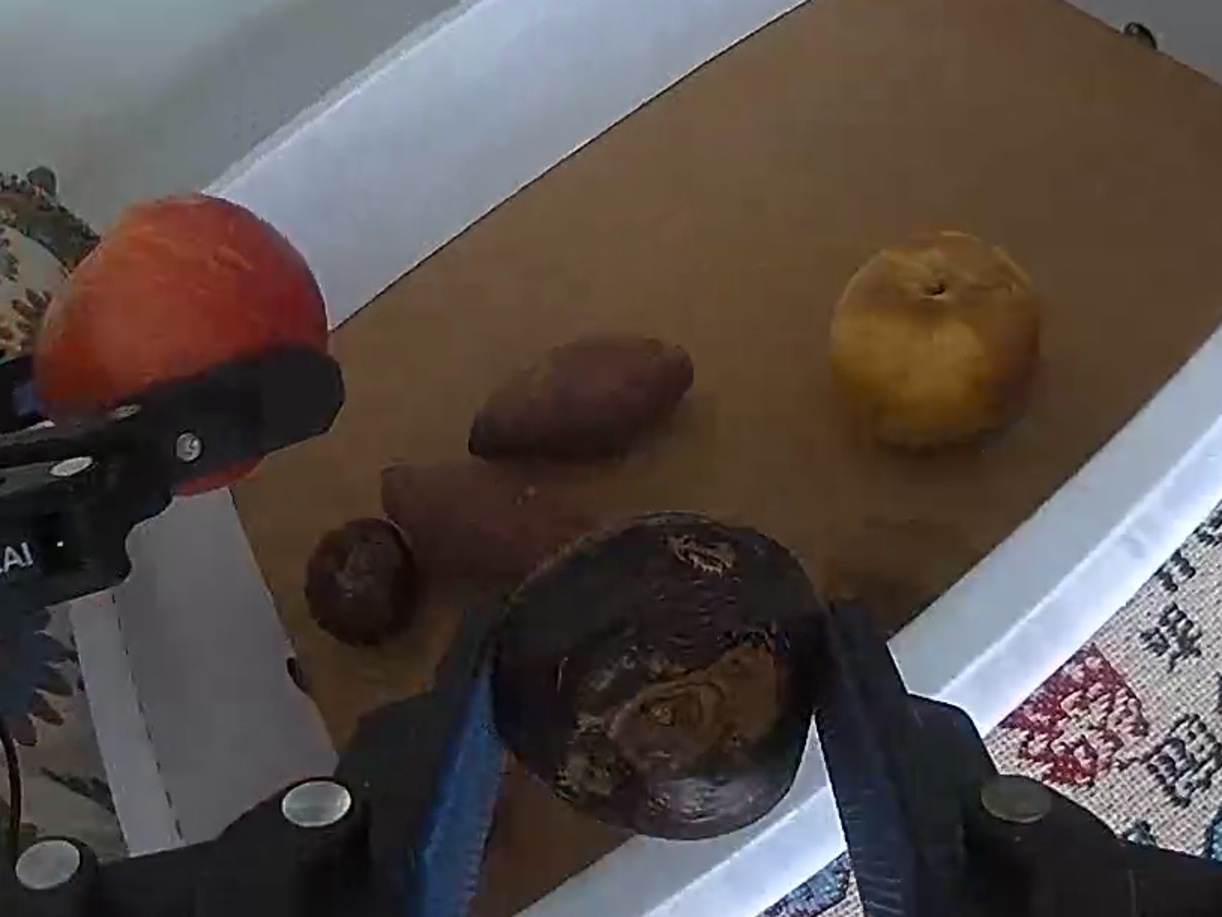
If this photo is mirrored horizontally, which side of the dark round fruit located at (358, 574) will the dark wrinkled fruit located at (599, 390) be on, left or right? left
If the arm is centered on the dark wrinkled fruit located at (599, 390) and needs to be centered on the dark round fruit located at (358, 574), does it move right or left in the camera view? left
